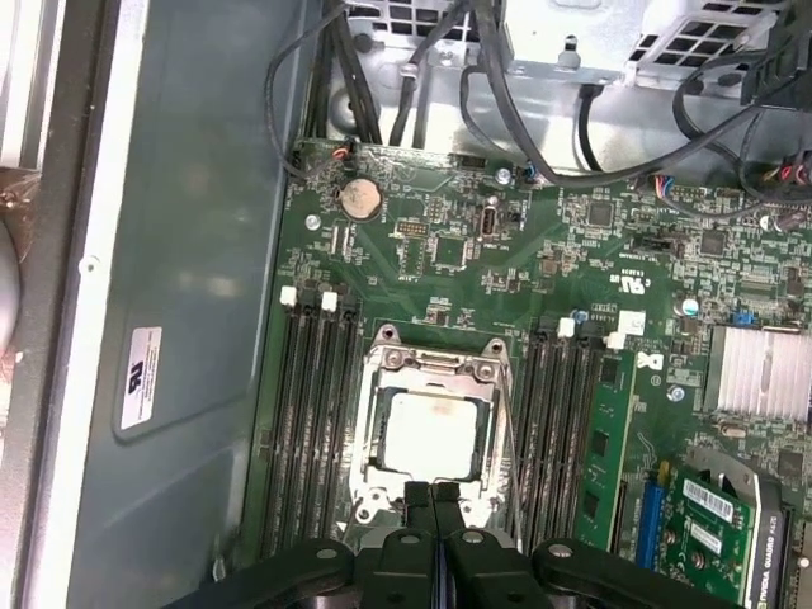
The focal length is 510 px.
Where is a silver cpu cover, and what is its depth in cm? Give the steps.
Location: (433, 418)
Endpoints: (357, 423), (505, 431)
Apparent size = sqrt((505 - 357)^2 + (431 - 423)^2) = 148 px
Physical size ≈ 7.5 cm
Distance from the camera = focal length * physical size / apparent size = 510 * 7.5 / 148 = 25.8 cm
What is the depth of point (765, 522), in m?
0.183
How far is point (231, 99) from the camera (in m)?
0.191
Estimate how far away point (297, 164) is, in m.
0.254
